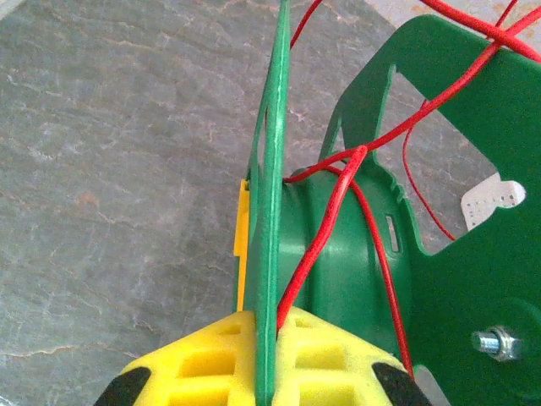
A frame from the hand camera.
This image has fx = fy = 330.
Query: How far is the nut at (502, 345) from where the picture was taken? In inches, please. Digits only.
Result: 3.1
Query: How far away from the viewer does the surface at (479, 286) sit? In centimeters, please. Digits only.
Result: 9.3
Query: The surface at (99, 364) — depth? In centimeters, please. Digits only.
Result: 29.1
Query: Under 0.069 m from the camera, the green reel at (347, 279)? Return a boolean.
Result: False
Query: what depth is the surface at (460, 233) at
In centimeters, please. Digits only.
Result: 43.5
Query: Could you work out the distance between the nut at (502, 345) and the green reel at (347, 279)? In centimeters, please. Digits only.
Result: 5.2
